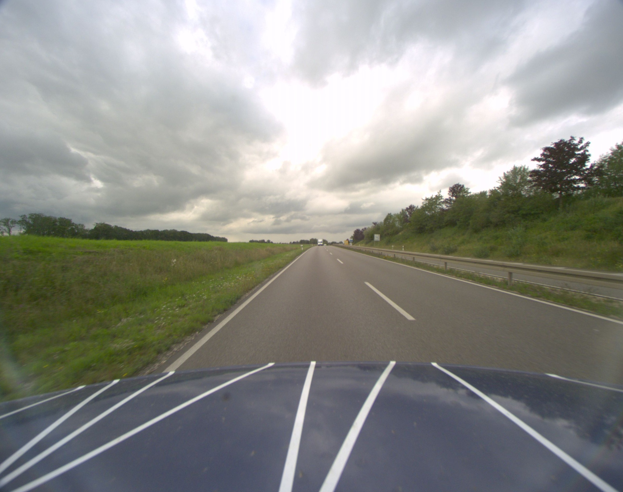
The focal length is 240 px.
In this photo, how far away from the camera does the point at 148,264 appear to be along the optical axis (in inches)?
397

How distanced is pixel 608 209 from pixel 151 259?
35.7 meters

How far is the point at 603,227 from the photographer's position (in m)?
18.4

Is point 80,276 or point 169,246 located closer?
point 80,276

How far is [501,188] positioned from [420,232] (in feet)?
73.2

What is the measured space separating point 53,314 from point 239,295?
4.00 m

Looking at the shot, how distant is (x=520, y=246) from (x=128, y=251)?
31.6 meters

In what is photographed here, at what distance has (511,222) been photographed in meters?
28.5

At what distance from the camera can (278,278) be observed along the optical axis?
1081 cm

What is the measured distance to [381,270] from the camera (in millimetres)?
12788

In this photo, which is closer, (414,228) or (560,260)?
(560,260)

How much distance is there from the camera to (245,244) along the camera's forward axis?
91.5 feet

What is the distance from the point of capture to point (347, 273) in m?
11.8

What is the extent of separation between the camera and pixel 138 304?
7041 mm

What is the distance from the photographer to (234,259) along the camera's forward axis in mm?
17457

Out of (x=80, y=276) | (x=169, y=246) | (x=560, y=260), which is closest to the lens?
(x=80, y=276)

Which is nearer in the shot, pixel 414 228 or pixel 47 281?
pixel 47 281

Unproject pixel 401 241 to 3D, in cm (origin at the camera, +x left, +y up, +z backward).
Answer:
(-2349, 118, -6088)

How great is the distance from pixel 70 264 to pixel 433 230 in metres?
53.4

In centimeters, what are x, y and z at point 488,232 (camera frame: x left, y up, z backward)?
(-2393, 190, -3151)

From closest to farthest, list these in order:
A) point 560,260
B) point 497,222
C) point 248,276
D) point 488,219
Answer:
point 248,276
point 560,260
point 497,222
point 488,219

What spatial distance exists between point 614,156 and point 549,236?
16.5 m

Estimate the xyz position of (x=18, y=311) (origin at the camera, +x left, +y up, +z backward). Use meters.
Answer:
(6.03, -1.35, -4.93)
